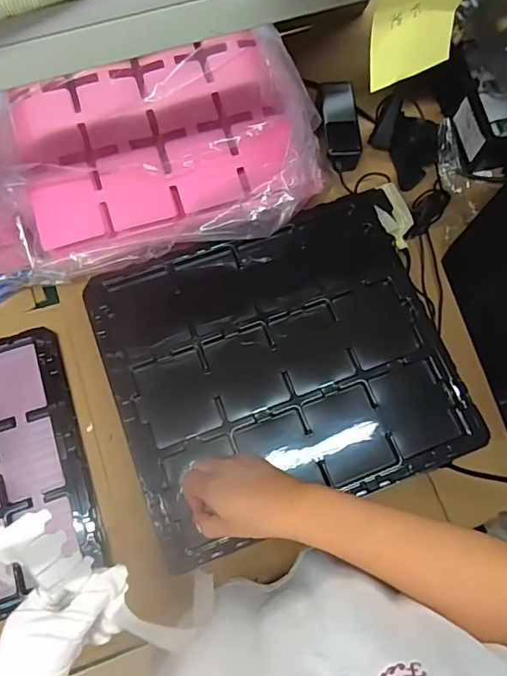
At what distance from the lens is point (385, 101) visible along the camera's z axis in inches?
28.66

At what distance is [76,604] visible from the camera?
40.8 cm

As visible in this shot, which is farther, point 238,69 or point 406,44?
point 238,69

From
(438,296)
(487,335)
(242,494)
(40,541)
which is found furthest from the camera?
(438,296)

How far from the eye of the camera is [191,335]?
0.572 metres

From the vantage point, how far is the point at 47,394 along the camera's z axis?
0.656 metres

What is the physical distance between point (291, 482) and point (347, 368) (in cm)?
15.8

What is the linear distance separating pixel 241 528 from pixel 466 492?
33.1 centimetres

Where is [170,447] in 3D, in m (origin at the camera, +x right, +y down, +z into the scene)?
(-0.090, 0.118, 0.537)

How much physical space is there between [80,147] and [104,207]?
7.9 centimetres

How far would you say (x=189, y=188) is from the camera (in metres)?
0.558

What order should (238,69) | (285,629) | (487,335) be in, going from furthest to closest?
(487,335)
(238,69)
(285,629)

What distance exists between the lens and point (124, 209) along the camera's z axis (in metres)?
0.563

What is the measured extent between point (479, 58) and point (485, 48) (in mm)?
13

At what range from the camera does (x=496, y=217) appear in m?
0.580

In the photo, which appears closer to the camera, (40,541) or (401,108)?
(40,541)

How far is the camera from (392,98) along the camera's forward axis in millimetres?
717

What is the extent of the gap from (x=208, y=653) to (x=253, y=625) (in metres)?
0.043

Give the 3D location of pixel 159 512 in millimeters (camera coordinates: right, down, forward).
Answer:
(-97, 180, 512)

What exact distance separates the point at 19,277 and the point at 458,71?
2.221ft

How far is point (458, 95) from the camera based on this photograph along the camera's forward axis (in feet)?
2.340

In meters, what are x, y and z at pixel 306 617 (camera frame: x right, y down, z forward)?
(0.042, 0.221, 0.395)

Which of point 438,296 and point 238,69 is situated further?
point 438,296
